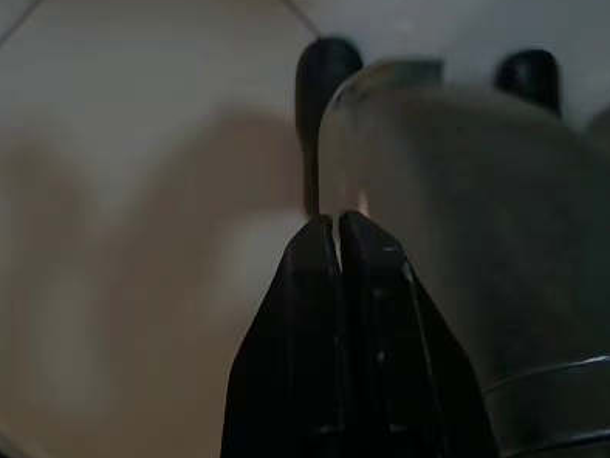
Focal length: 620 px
(1) How far off is the point at (x=369, y=225) from whoever took this picture?
Solution: 9.9 centimeters
(2) What is the depth value of the point at (x=353, y=328)?
Solution: 8.3 centimeters
(3) How far back from the lens is the point at (x=322, y=45)?
Solution: 58.4 centimeters
(4) Camera-to-point at (x=386, y=339) range?
Solution: 7.9 centimeters
